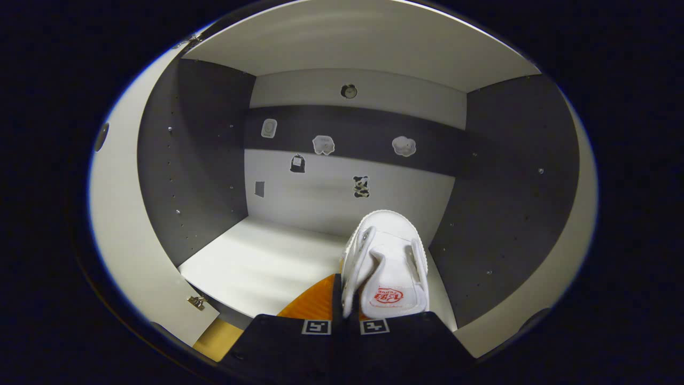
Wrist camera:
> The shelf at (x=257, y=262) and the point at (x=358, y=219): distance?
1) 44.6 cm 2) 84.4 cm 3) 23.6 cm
3
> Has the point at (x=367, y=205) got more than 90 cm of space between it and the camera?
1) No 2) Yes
1
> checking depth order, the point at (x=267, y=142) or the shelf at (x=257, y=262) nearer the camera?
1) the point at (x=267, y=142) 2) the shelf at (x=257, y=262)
2
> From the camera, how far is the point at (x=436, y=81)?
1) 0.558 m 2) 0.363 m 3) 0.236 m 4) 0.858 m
3
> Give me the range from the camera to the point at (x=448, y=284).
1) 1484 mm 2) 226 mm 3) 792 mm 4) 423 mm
2
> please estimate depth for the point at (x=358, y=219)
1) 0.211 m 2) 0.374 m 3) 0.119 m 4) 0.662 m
2
